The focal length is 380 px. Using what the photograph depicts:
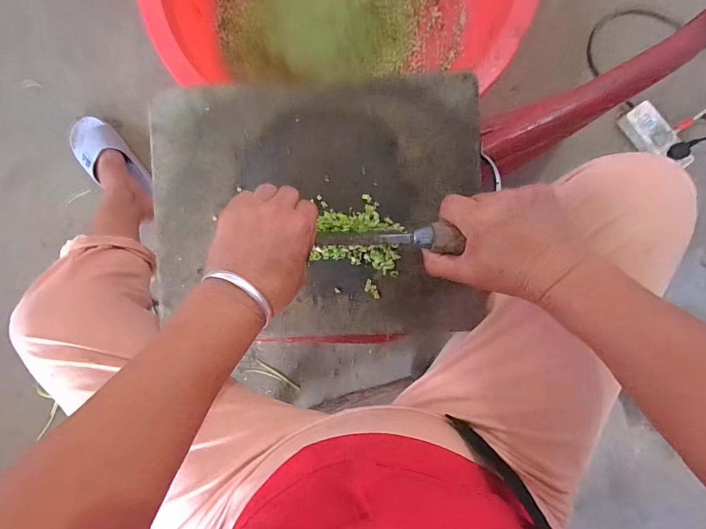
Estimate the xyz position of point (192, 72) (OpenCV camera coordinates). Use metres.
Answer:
(-0.284, -0.339, 0.668)

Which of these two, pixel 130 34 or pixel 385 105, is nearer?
pixel 385 105

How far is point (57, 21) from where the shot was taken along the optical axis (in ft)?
2.722

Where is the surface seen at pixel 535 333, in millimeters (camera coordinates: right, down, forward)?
(170, 65, 371)

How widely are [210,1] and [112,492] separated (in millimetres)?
920

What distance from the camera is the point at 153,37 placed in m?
0.652

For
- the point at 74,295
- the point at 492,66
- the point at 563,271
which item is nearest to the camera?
the point at 563,271

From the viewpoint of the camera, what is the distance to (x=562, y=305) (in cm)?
30.2

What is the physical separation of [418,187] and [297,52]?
54.2 centimetres

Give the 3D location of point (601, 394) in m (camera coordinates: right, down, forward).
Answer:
(0.224, 0.119, 0.362)

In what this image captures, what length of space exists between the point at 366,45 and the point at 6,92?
2.609ft

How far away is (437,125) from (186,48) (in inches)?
21.11

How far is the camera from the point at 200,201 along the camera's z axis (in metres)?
0.415

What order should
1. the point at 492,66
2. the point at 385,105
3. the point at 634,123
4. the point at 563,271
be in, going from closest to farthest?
the point at 563,271
the point at 385,105
the point at 492,66
the point at 634,123

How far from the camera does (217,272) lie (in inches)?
11.41

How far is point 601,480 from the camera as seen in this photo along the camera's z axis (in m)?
0.806

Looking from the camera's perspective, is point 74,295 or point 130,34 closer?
point 74,295

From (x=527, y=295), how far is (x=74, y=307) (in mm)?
498

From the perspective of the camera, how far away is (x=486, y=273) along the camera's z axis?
32.2 centimetres

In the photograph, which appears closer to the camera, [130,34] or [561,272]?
[561,272]

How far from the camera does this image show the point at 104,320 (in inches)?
18.73

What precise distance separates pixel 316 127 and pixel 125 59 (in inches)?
27.29

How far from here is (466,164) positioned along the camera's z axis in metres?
0.422
